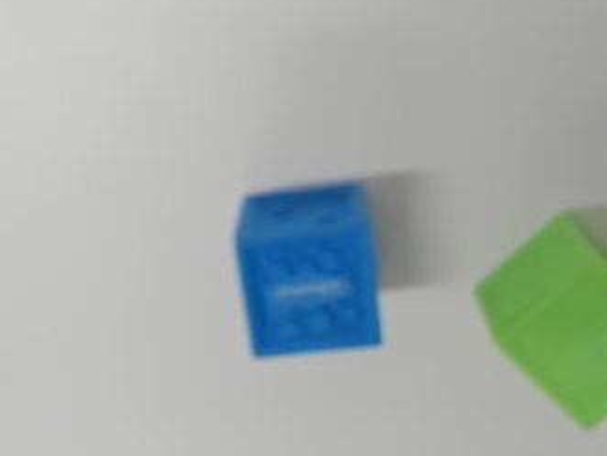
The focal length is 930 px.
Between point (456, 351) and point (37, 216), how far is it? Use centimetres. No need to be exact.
20 centimetres.
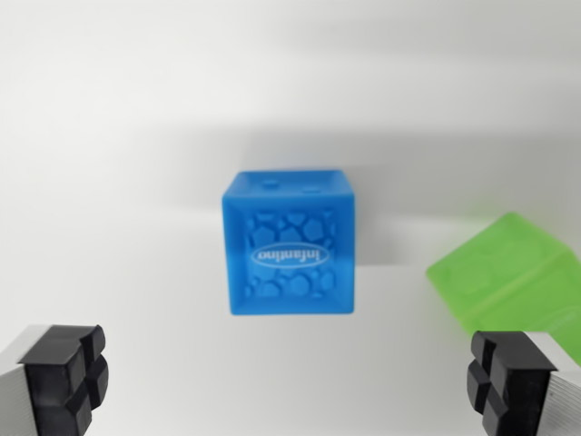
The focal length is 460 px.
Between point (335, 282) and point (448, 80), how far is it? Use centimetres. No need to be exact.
11 centimetres.
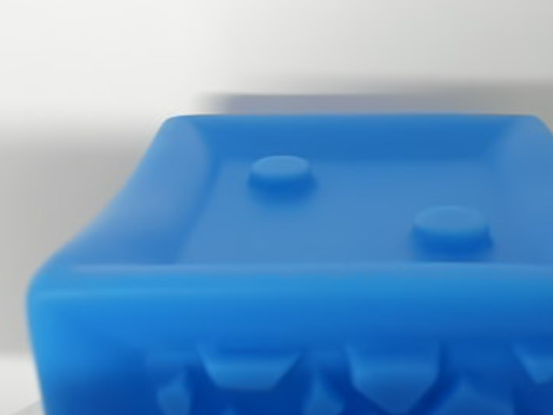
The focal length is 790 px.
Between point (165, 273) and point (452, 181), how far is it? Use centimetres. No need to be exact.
4 centimetres.
